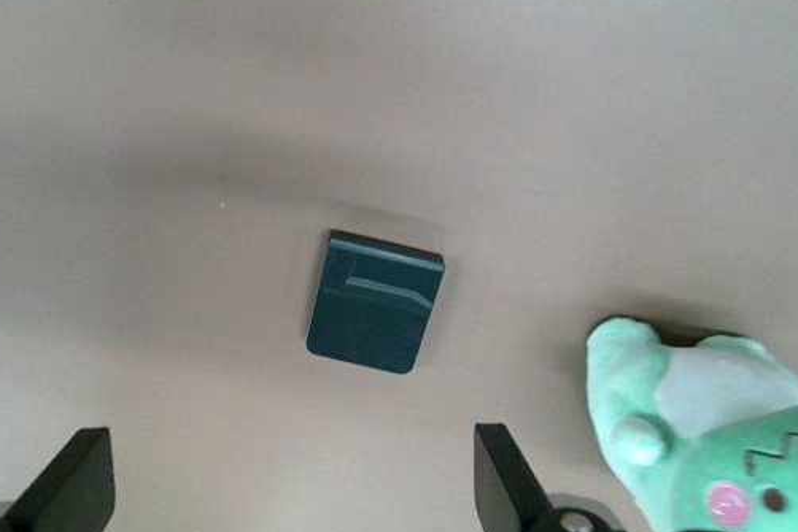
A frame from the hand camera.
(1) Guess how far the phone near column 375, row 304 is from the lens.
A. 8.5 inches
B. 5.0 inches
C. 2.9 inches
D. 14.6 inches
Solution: D.
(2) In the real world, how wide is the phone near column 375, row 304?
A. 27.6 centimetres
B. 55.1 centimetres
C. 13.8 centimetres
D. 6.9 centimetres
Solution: D.
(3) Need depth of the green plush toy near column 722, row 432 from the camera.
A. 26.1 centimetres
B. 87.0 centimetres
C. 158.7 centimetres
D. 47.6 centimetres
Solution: A.
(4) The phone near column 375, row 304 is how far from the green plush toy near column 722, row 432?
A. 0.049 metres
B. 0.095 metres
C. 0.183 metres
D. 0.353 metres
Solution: C.
